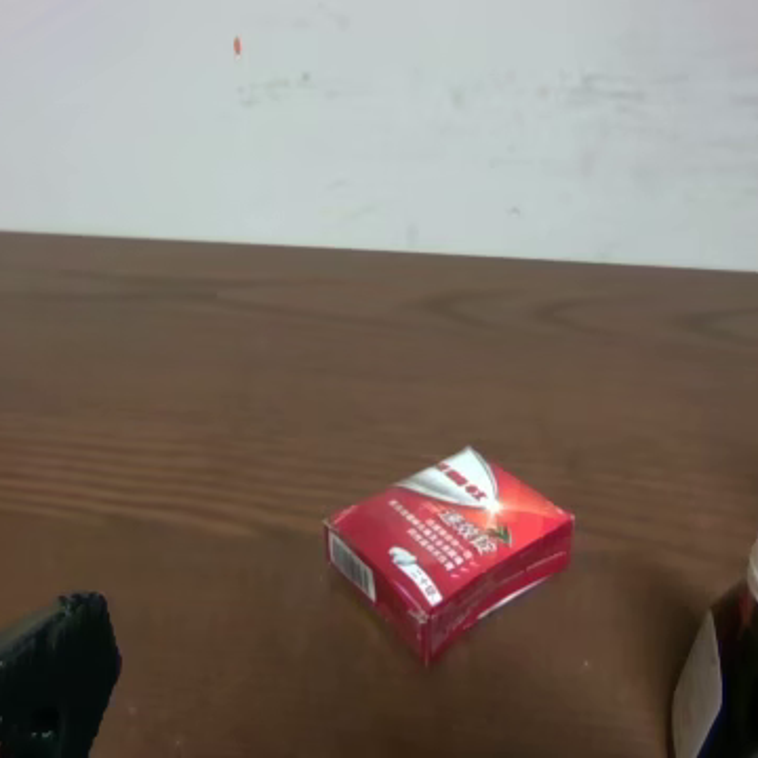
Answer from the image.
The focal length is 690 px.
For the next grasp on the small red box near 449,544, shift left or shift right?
Right.
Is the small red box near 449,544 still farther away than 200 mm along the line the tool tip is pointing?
No.
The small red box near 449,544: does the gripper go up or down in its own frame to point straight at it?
Down.
